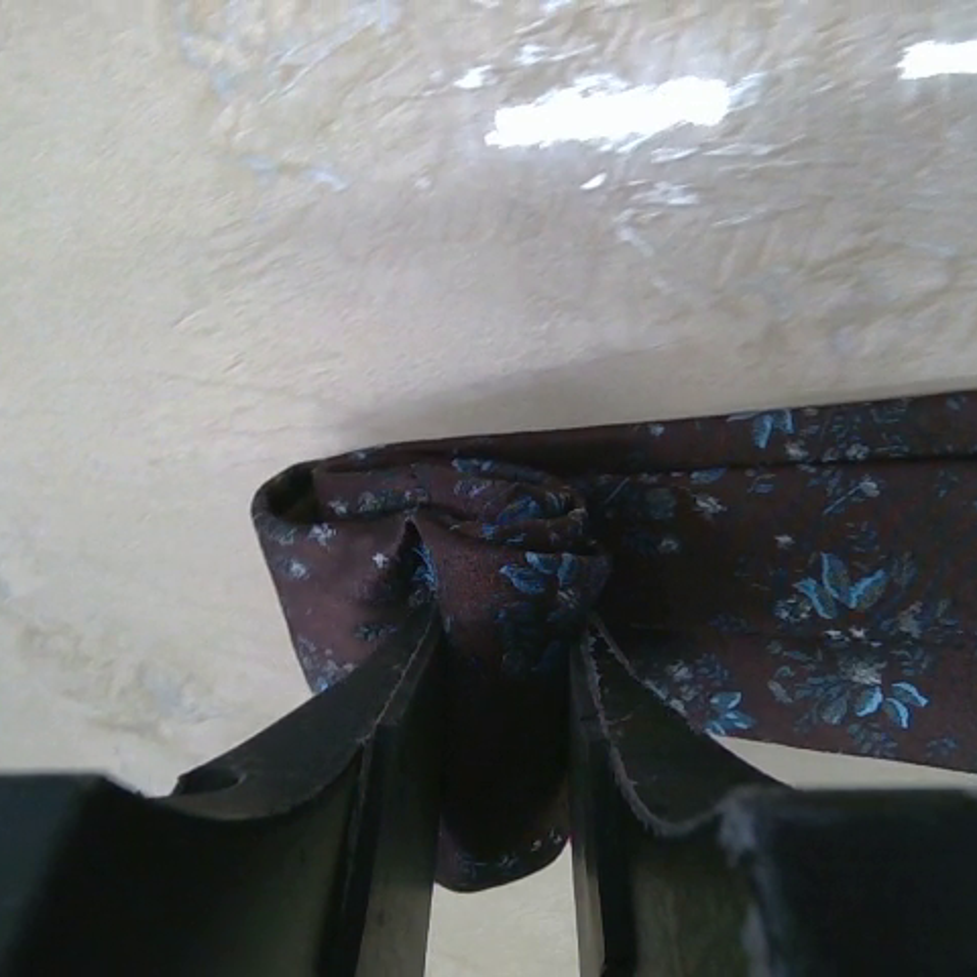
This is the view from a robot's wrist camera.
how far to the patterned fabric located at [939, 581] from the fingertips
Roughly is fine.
About 8 centimetres
